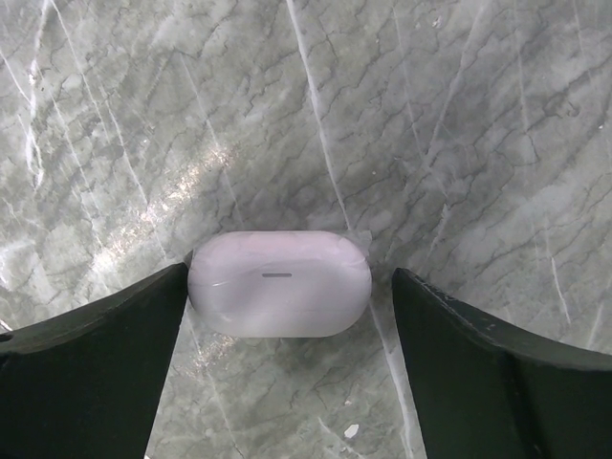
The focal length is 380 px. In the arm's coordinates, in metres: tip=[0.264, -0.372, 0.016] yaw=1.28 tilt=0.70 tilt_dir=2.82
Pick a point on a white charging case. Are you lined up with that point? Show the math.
White charging case: pixel (266, 284)
Going straight down, the gripper lands at: (289, 276)
Offset right in the picture ≈ -0.007 m
Offset up in the picture ≈ 0.004 m
Picture right, in the arm's axes = (cos(yaw), sin(yaw)) = (cos(1.28), sin(1.28)) = (0.287, 0.958)
Picture up, in the arm's axes = (-sin(yaw), cos(yaw)) = (-0.958, 0.287)
Move = offset right × picture right + offset up × picture up = -0.007 × (0.287, 0.958) + 0.004 × (-0.958, 0.287) = (-0.006, -0.006) m
Goal = tip + move = (0.264, -0.372) + (-0.006, -0.006) = (0.258, -0.378) m
Distance to move = √((-0.006)² + (-0.006)²) = 0.008 m
Lined up (within 0.02 m)? 0.008 < 0.02, so yes
